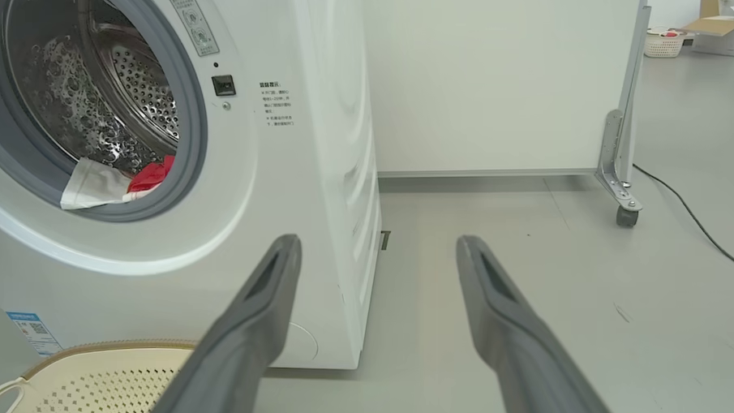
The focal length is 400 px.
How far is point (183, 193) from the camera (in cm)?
51.1
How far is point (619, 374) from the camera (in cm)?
60.2
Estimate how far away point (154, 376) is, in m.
0.590
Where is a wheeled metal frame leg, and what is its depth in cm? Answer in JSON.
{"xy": [607, 173], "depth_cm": 101.9}
